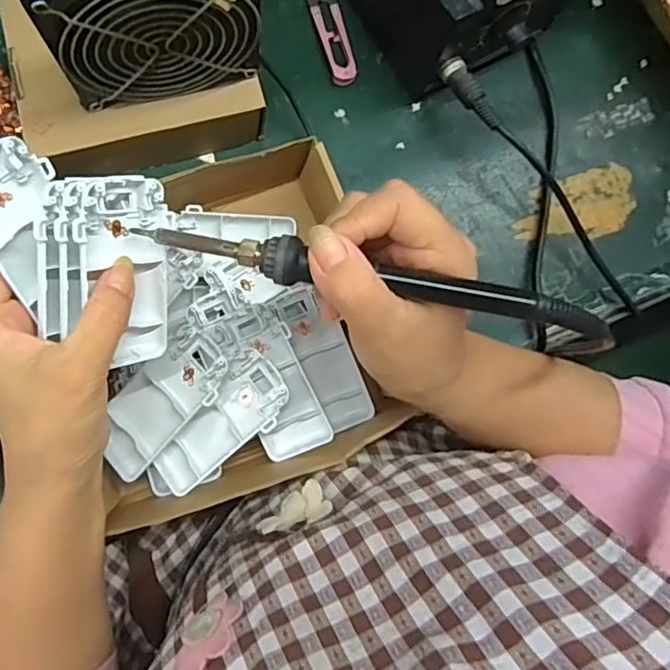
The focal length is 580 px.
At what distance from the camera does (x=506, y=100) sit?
456mm

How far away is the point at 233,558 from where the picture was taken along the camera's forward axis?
0.312m

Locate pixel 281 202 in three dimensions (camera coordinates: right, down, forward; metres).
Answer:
(-0.042, -0.100, 0.416)

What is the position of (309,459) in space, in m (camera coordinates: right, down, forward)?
(-0.019, 0.072, 0.363)

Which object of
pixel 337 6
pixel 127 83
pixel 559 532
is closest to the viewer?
pixel 559 532

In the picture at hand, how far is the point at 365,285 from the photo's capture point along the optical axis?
0.245 meters

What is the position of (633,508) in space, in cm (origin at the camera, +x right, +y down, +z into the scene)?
(12.3, 7.0, 28.5)

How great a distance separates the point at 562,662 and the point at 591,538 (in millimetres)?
54

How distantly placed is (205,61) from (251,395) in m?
0.209

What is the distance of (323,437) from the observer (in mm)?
365

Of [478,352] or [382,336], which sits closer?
[382,336]

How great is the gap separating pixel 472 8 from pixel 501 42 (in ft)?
0.196

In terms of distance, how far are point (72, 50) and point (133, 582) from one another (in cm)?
35.7

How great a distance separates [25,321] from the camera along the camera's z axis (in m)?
0.266

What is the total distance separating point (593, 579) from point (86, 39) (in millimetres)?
340

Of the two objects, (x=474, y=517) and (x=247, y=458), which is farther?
(x=247, y=458)

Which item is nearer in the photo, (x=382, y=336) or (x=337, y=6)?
(x=382, y=336)

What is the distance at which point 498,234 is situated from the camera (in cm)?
44.6

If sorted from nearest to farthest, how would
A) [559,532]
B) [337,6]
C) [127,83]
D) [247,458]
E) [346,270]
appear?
[346,270] < [559,532] < [127,83] < [247,458] < [337,6]

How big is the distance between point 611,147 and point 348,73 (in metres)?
0.209

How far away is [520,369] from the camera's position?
0.340 meters

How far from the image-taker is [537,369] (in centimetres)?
34.5

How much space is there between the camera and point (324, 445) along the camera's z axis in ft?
1.195
